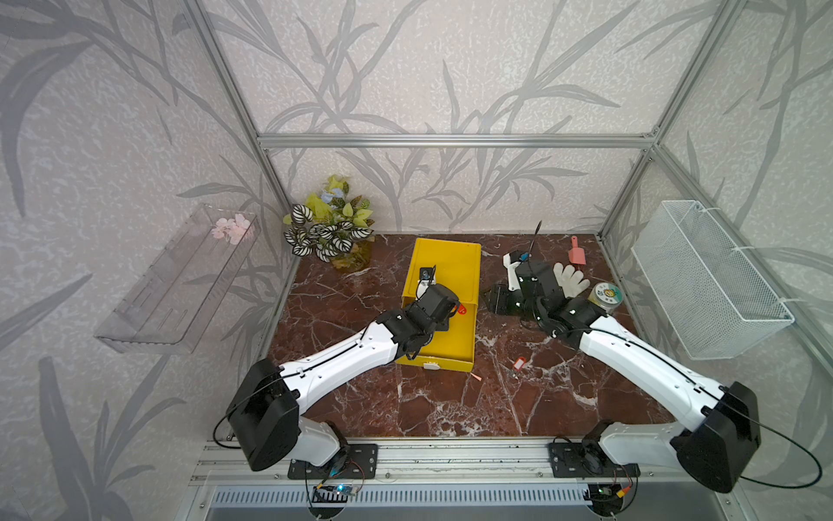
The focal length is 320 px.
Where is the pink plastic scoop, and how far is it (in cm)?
(577, 256), 113.2 cm
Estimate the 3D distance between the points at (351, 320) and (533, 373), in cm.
56.3
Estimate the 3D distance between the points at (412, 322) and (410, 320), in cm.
0.7
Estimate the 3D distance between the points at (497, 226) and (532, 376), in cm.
58.9
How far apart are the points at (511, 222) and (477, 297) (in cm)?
54.8
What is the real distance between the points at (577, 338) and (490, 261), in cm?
62.7
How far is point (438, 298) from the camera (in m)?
0.605
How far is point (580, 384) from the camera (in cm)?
87.3
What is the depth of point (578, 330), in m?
0.527
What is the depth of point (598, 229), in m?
1.260
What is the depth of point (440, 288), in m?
0.633
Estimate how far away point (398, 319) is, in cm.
58.4
